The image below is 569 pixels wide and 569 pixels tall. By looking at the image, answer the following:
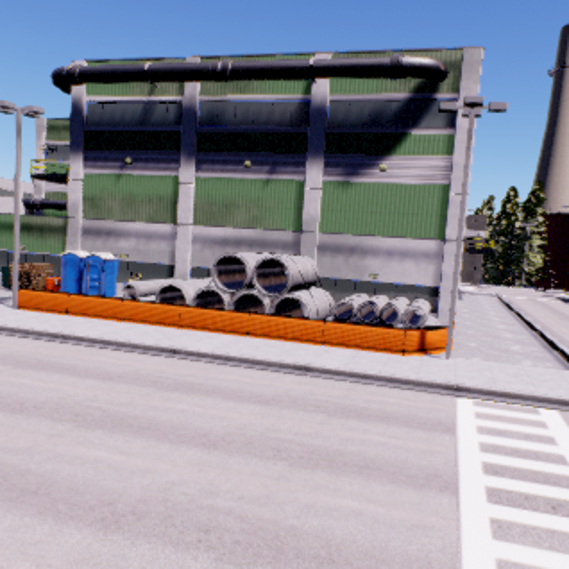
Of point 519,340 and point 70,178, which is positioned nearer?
point 519,340

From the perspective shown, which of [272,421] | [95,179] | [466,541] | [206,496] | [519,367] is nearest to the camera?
[466,541]

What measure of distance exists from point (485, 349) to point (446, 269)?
5418mm

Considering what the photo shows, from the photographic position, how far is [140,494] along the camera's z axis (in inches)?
375

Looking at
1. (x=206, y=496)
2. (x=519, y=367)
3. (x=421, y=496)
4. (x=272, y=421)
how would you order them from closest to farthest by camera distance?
1. (x=206, y=496)
2. (x=421, y=496)
3. (x=272, y=421)
4. (x=519, y=367)

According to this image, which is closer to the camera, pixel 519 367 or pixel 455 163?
pixel 519 367

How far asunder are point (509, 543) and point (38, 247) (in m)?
36.7

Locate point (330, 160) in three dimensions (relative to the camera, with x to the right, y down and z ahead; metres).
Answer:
(2.56, -7.05, 32.96)

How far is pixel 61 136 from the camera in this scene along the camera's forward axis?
185ft

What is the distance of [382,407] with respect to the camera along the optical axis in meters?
16.2

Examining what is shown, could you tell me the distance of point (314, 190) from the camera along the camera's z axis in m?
33.1

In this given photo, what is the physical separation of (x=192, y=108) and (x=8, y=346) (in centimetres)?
1972

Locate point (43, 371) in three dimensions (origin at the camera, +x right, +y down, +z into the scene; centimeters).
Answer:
(-745, 269, 1744)

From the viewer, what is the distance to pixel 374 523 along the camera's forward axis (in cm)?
916

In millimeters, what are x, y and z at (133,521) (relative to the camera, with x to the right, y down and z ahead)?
(-2327, 3641, 8607)

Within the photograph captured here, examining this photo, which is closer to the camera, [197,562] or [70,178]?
[197,562]

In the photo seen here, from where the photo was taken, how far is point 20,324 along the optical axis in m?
24.0

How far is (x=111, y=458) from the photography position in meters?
11.0

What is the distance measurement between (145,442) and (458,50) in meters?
27.3

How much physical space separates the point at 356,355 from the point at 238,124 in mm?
18108

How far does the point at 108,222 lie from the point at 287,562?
32.5 metres

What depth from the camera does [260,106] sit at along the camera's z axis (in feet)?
112

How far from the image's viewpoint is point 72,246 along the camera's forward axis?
37.8 meters
